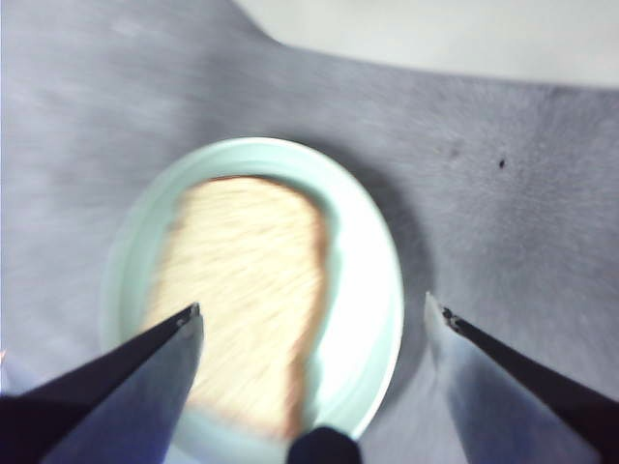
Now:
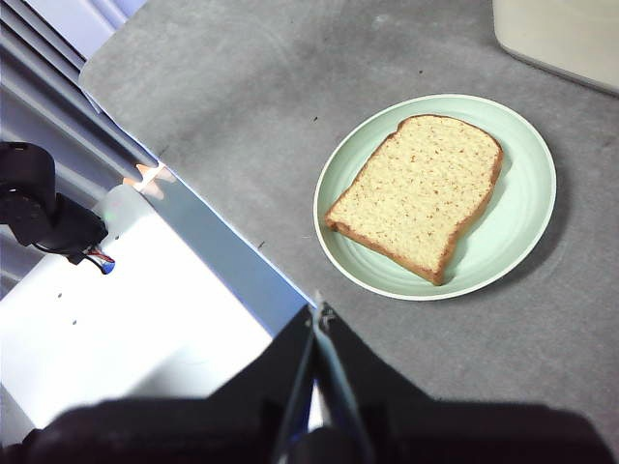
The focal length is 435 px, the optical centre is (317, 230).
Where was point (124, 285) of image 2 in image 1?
out of view
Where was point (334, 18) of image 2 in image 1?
[71, 42]
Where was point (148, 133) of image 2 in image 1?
out of view
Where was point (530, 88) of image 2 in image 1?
[335, 89]
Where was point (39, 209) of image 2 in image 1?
out of view
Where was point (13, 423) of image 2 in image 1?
out of view
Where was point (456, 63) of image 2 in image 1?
[234, 73]
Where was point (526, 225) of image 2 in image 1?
[383, 315]
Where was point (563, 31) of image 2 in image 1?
[332, 16]
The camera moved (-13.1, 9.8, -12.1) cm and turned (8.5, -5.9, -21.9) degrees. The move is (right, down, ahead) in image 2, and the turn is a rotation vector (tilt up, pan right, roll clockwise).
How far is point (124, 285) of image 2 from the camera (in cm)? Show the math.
Match in image 1: out of view, so can't triangulate
Depth ≈ 47.8 cm
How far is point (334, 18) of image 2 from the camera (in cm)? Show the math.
Match in image 1: (71, 42)
Lens distortion: small
Without the rotation = (71, 42) rotated by (-8.5, 5.9, 21.9) degrees = (205, 58)
Parallax in x = 205 − 334 = -129 px
Pixels from centre = 205 − 317 = -112 px
Depth = (focal length × move right − pixels from centre × move ahead) / parallax = (435 × (-13.1) − (-112) × (-12.1)) / (-129) = (-5698.5 − 1355.2) / (-129) = -7053.7 / (-129) = 54.7 cm
